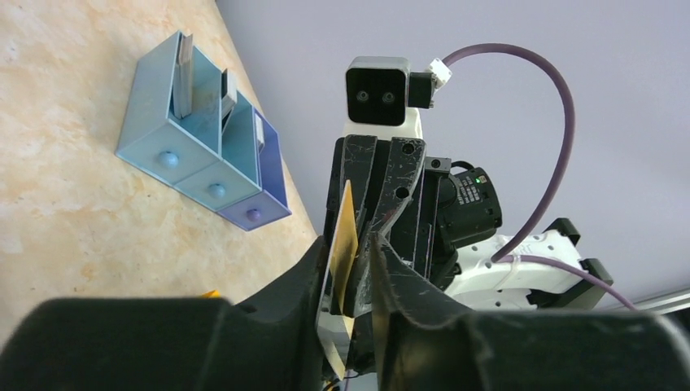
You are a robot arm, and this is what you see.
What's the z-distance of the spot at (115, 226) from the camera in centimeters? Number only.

32.6

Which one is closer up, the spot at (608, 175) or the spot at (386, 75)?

spot at (386, 75)

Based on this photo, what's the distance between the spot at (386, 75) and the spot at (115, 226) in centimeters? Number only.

28.3

